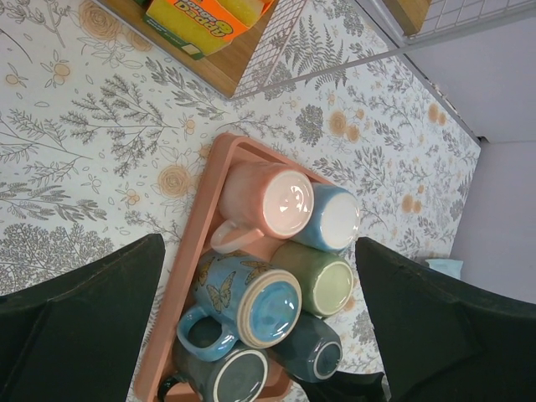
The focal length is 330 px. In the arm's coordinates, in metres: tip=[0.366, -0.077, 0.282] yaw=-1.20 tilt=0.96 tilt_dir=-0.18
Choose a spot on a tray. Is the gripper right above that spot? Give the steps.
Tray: at (175, 289)
Spot straight below the gripper: (117, 200)
Offset right in the image ≈ 0.057 m
Offset up in the image ≈ -0.107 m
Image right, in the arm's axes = (cos(yaw), sin(yaw)) = (cos(-1.20), sin(-1.20)) = (0.362, -0.932)
Image up, in the arm's axes = (-sin(yaw), cos(yaw)) = (0.932, 0.362)
Move = offset right × image right + offset up × image up = 0.057 × (0.362, -0.932) + (-0.107) × (0.932, 0.362) = (-0.079, -0.092) m
New position = tip + move = (0.366, -0.077) + (-0.079, -0.092) = (0.287, -0.169) m
Distance to move = √((-0.079)² + (-0.092)²) = 0.121 m
Lined up (within 0.02 m)? 0.121 ≥ 0.02, so no
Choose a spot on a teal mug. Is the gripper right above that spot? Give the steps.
Teal mug: at (315, 355)
Spot straight below the gripper: (117, 200)
Offset right in the image ≈ 0.181 m
Offset up in the image ≈ -0.181 m
Image right, in the arm's axes = (cos(yaw), sin(yaw)) = (cos(-1.20), sin(-1.20)) = (0.362, -0.932)
Image up, in the arm's axes = (-sin(yaw), cos(yaw)) = (0.932, 0.362)
Move = offset right × image right + offset up × image up = 0.181 × (0.362, -0.932) + (-0.181) × (0.932, 0.362) = (-0.103, -0.234) m
New position = tip + move = (0.366, -0.077) + (-0.103, -0.234) = (0.263, -0.311) m
Distance to move = √((-0.103)² + (-0.234)²) = 0.256 m
Lined up (within 0.02 m)? 0.256 ≥ 0.02, so no
